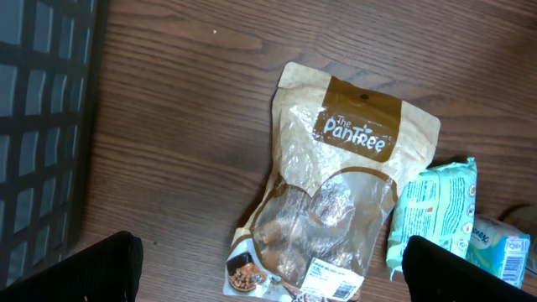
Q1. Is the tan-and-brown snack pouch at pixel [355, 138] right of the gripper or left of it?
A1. My answer: right.

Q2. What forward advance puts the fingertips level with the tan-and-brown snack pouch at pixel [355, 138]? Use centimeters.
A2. Approx. 14.3 centimeters.

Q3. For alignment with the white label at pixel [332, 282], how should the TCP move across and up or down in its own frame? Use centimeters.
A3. The alignment correction needed for the white label at pixel [332, 282] in the gripper frame is 5.9 centimeters right and 14.5 centimeters down.

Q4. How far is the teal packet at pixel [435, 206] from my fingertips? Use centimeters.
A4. Around 22.4 centimeters to the teal packet at pixel [435, 206].

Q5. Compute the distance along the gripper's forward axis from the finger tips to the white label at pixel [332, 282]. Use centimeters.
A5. Something like 10.0 centimeters.

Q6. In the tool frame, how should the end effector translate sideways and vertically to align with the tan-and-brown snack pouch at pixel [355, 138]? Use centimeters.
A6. Aligning the claw with the tan-and-brown snack pouch at pixel [355, 138] in gripper coordinates takes 7.4 centimeters right and 2.0 centimeters down.

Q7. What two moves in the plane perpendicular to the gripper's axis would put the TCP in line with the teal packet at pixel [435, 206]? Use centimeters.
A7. To center the teal packet at pixel [435, 206] on the tool axis, the gripper moves 15.6 centimeters right and 8.6 centimeters down.

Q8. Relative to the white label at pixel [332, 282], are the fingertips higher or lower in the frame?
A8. In the frame, the fingertips appear higher than the white label at pixel [332, 282].

